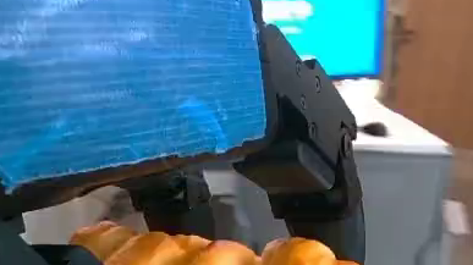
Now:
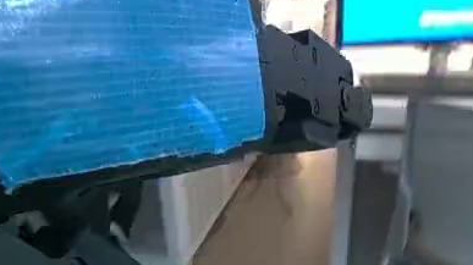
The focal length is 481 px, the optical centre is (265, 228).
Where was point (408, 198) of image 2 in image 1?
[248, 228]
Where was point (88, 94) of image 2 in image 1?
on the gripper
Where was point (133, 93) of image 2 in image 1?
on the gripper
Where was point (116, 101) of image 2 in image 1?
on the gripper
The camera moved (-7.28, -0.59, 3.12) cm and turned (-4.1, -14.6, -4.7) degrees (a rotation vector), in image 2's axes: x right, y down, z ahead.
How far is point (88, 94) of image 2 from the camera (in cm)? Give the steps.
Same point in image 1: it moves with the camera, so can't triangulate
Depth by eye ≈ 6.0 cm
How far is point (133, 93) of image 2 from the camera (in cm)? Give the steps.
Same point in image 1: it moves with the camera, so can't triangulate
Depth by eye ≈ 6.5 cm
